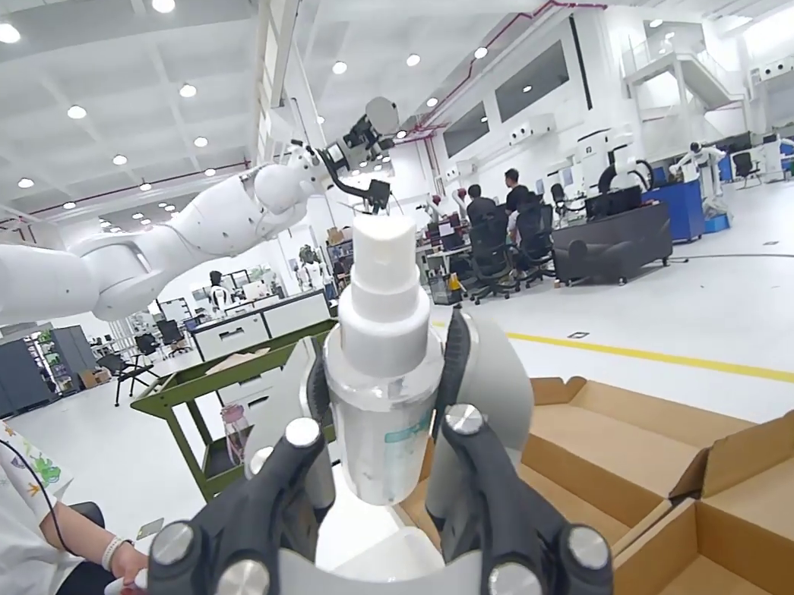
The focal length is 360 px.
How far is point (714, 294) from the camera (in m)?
2.22
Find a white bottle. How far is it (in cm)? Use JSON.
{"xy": [382, 355], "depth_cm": 10.0}
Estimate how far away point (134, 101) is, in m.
4.29
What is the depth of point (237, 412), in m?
1.27
